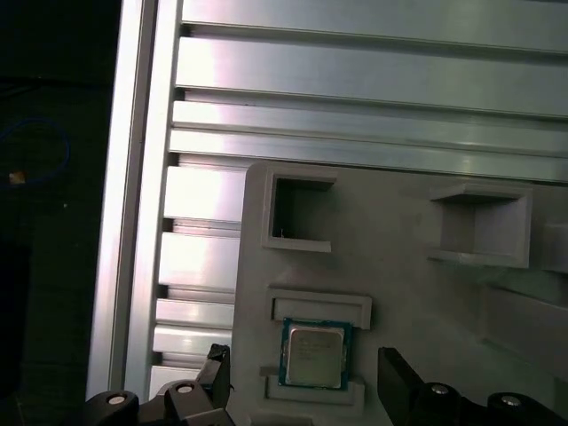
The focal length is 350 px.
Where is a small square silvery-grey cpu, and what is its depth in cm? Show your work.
Position in the image: (314, 345)
Opposite edges: (312, 387), (317, 321)
Size in pixels = sqrt((317 - 312)**2 + (387 - 321)**2) = 66 px
Real size ~ 3.5 cm
Depth = focal length * real size / size in pixels = 350 * 3.5 / 66 = 18.6 cm
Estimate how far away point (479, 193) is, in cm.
16.8
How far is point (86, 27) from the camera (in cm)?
108.7
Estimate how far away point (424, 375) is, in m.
0.202
